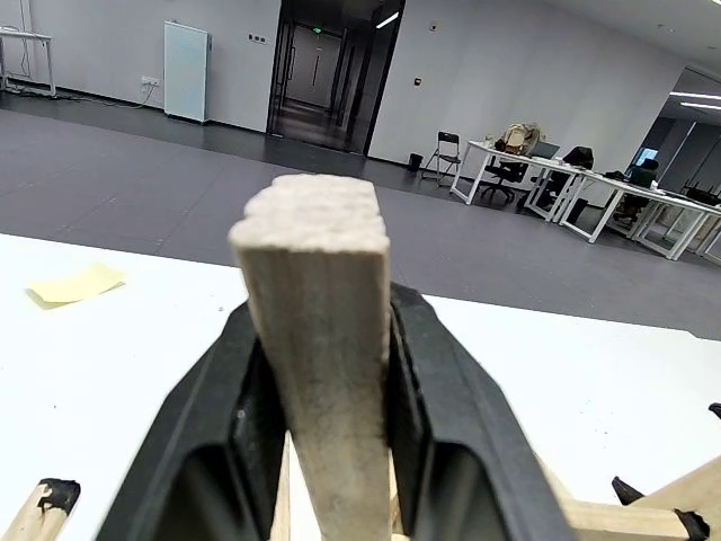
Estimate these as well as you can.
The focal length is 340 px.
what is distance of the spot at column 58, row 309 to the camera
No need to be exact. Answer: 33 cm
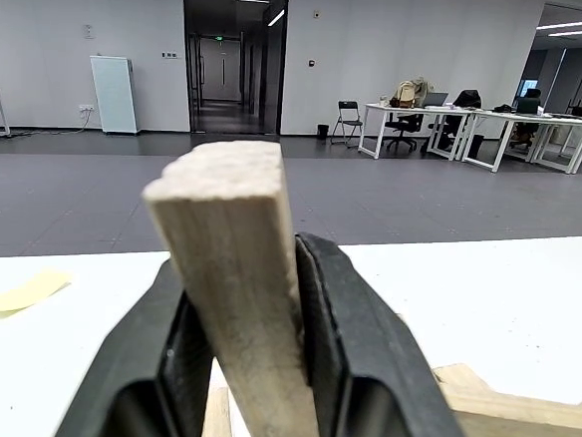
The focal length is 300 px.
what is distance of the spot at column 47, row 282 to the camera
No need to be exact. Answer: 35 cm
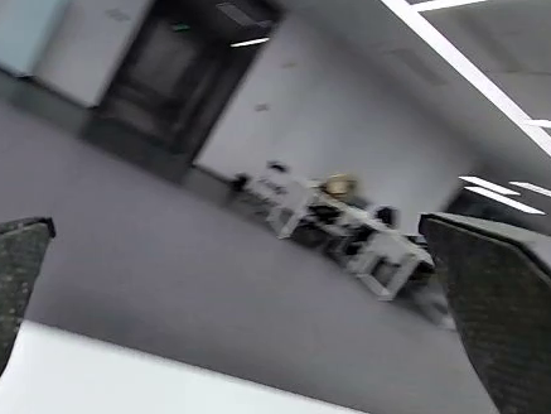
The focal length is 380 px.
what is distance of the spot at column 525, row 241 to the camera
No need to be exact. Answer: 7 cm
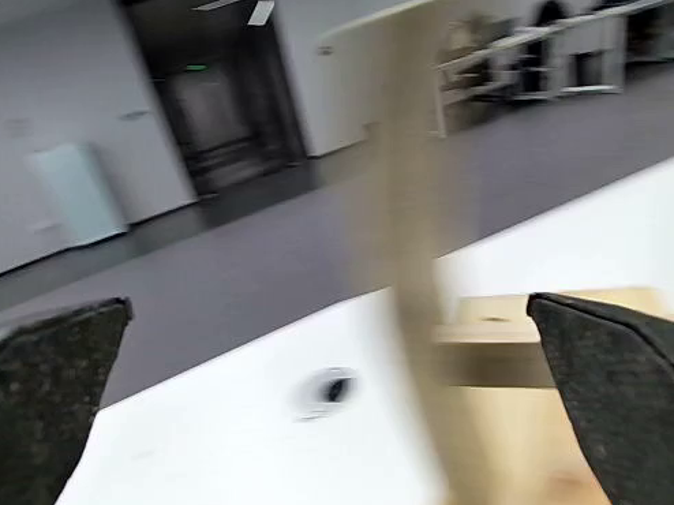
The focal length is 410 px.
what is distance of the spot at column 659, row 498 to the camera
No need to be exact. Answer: 5 cm
